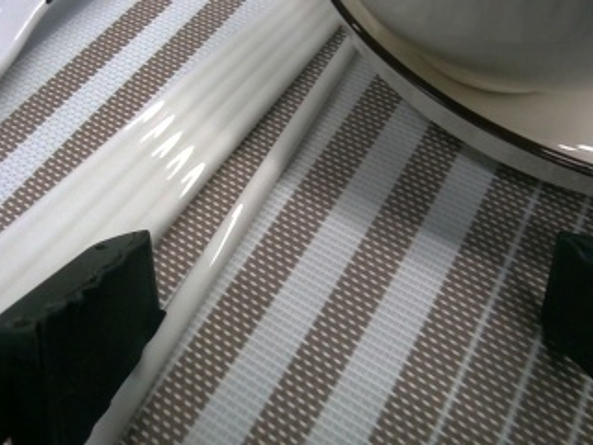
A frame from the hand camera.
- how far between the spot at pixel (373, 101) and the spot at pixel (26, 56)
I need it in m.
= 0.115
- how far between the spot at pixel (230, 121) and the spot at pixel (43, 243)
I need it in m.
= 0.058
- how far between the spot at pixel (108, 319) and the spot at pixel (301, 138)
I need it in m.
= 0.072
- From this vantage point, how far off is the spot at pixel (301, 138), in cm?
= 11.7
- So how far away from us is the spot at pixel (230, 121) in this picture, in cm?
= 11.8
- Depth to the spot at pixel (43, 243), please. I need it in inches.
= 4.1
